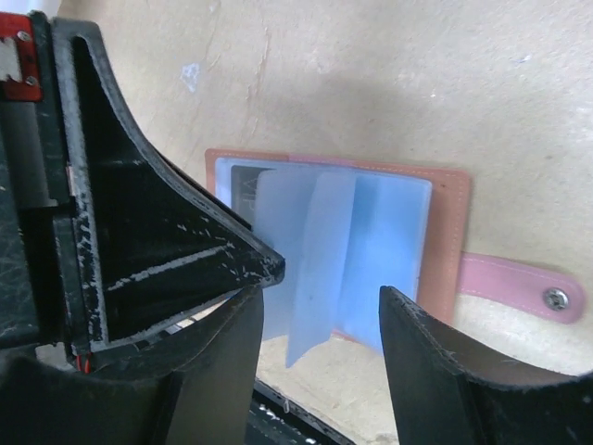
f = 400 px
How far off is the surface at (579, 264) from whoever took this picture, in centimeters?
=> The camera is 17.1cm from the surface at (579, 264).
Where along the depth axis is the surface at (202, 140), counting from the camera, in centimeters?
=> 26.4cm, roughly.
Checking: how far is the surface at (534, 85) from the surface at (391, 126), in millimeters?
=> It comes to 66mm.
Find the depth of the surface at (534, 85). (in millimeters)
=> It's roughly 167mm from the lens.
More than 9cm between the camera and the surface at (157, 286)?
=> Yep
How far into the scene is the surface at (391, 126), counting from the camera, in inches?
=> The surface at (391, 126) sits about 7.9in away.
